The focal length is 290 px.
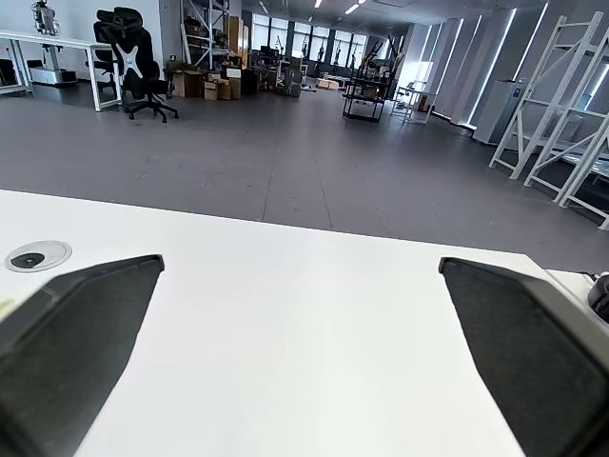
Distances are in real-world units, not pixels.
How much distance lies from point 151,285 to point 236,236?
31.7 cm

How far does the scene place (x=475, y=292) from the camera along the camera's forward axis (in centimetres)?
8.2

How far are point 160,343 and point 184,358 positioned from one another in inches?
1.07

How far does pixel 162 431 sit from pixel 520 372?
0.219 metres

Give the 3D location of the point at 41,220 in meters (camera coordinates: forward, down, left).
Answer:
(0.364, -0.030, 0.332)

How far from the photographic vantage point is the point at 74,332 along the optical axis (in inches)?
2.31

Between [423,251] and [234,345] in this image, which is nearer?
[234,345]

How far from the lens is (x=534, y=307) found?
0.197ft

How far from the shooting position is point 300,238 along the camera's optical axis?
0.433 m

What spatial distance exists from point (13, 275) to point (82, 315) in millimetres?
330

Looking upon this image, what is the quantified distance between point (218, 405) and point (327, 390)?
0.087 metres

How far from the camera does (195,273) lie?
331mm

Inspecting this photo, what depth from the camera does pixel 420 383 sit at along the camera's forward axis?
260mm

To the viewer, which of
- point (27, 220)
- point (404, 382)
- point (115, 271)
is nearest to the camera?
point (115, 271)

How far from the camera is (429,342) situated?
0.993ft

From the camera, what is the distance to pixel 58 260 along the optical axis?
12.30 inches

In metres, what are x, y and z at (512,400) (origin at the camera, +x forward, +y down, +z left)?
(0.065, 0.035, -0.047)

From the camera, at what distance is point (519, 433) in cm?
6.2

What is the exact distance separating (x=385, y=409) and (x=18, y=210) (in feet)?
1.619

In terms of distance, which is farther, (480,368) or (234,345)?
(234,345)

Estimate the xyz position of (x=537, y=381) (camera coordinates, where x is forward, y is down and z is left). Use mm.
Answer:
(58, 28, -47)

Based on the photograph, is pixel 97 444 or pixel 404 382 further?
pixel 404 382

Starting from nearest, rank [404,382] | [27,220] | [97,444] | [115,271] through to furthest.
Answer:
[115,271] < [97,444] < [404,382] < [27,220]
